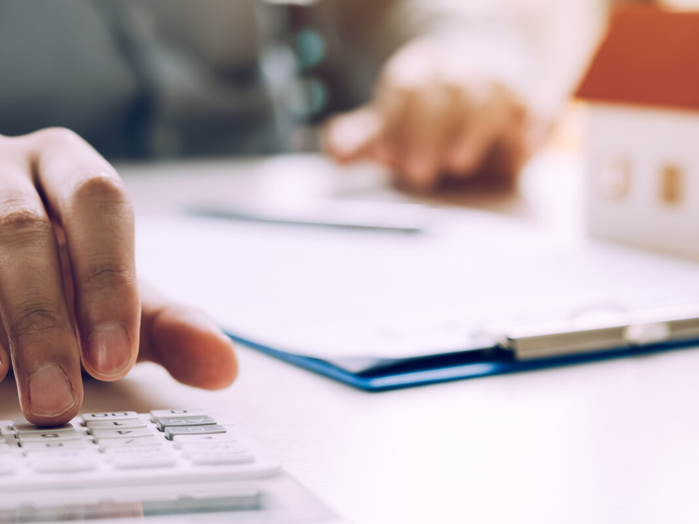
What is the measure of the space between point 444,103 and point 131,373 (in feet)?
2.21

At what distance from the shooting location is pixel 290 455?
303 mm

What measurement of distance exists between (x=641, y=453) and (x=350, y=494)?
97mm

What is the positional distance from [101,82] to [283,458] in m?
1.07

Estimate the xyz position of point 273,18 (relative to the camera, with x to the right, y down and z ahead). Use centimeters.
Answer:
(-13, -40, 160)

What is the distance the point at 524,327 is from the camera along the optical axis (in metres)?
0.42

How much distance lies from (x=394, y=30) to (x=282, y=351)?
3.93 feet

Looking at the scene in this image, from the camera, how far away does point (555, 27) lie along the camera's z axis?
355 centimetres

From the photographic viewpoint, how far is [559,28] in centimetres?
355

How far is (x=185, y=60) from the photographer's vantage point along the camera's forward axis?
4.52 feet

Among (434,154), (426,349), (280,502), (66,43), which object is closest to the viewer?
(280,502)

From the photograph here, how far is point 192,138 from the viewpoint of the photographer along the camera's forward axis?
4.58 feet

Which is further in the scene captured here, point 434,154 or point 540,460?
point 434,154

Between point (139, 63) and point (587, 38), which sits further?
point (587, 38)

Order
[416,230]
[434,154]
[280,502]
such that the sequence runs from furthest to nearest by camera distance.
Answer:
1. [434,154]
2. [416,230]
3. [280,502]

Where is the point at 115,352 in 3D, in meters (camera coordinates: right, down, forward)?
(-0.07, 0.03, 0.30)

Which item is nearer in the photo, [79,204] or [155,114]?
[79,204]

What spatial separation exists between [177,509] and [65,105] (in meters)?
1.11

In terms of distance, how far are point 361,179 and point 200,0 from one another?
452 millimetres

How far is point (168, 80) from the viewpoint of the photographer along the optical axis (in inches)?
52.1

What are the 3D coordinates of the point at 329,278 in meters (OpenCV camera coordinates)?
(-0.01, 0.01, 0.58)

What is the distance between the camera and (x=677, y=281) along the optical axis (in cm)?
56

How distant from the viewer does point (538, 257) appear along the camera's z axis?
2.11 feet
